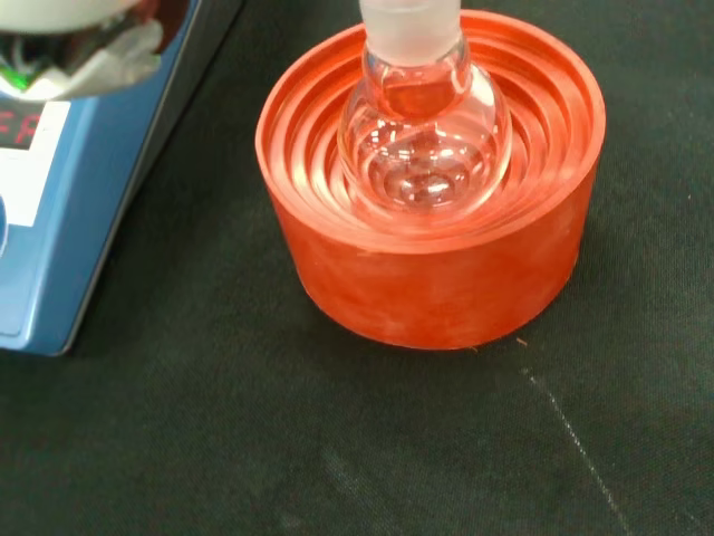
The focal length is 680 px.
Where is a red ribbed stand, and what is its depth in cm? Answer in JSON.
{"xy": [462, 285], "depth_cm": 17.3}
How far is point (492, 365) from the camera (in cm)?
19.3
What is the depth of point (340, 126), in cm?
19.1
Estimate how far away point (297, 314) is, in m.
0.211
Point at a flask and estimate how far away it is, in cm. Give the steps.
Position in the image: (425, 128)
Edges: (341, 117), (509, 117)
Size in pixels = 509 − 341 = 168 px
True size ≈ 4.6 cm
Depth = focal length × true size / size in pixels = 680 × 4.6 / 168 = 18.6 cm
